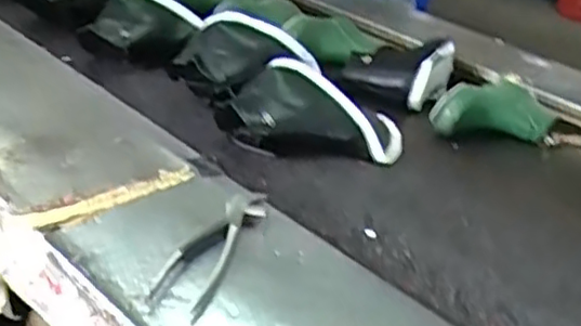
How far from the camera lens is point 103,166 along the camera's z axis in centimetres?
79.2

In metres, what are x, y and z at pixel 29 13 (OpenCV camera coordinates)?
(-0.514, -0.294, 1.414)

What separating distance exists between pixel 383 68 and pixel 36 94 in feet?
1.740

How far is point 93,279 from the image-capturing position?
615mm

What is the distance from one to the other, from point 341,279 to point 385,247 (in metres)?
0.142

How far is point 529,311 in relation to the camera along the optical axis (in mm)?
703

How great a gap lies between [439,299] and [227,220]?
0.224 m

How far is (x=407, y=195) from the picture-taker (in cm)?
87.6

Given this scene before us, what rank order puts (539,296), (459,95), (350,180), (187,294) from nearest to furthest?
(187,294), (539,296), (350,180), (459,95)

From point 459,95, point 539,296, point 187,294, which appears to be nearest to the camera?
point 187,294

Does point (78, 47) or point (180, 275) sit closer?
point (180, 275)

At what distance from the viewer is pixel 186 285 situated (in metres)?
0.618

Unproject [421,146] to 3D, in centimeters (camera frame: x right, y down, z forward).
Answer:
(18.6, -2.3, 101.1)

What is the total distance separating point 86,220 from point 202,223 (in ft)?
0.366

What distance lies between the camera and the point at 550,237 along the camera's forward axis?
823mm

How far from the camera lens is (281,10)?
4.239ft

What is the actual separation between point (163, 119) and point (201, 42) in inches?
4.94

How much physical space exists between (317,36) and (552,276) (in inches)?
22.57

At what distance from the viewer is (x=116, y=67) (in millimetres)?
1122

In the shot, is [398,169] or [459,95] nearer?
[398,169]

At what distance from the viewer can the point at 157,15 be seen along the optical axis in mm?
1085

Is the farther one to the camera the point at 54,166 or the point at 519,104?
the point at 519,104

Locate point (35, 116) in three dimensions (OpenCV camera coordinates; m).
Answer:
(-0.378, -0.069, 1.061)
